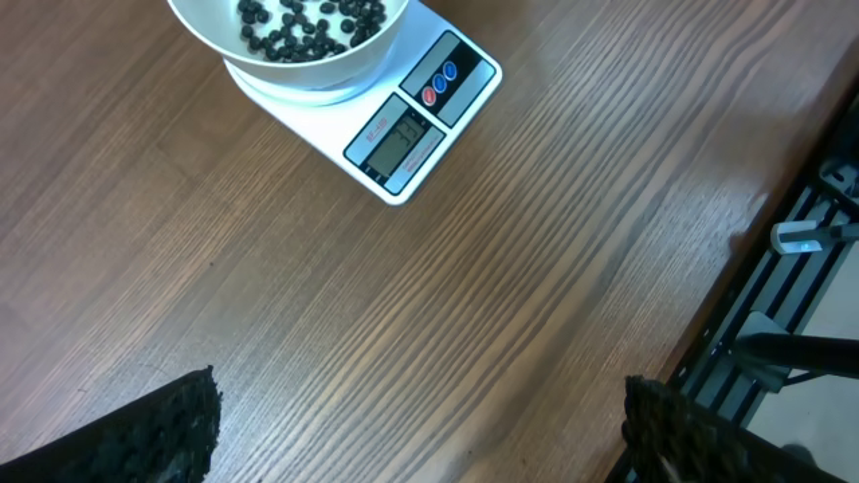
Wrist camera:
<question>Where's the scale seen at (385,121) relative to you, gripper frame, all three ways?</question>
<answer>left: 36mm / up: 6mm / forward: 282mm</answer>
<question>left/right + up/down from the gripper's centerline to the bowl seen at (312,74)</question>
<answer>left: 74mm / up: 47mm</answer>
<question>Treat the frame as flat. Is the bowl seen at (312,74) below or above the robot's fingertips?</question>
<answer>above</answer>
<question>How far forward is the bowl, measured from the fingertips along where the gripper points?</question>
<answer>~220mm</answer>
